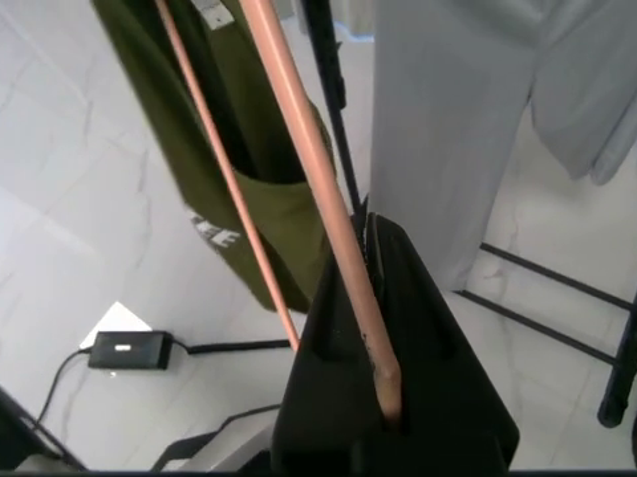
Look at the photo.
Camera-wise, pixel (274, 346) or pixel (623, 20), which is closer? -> Pixel (623, 20).
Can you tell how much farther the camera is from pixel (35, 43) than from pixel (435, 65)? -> Approximately 143.4 centimetres.
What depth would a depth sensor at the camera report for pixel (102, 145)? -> Approximately 157.0 centimetres.
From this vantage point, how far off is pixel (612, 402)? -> Approximately 90.4 centimetres.
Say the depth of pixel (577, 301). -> Approximately 103.2 centimetres.
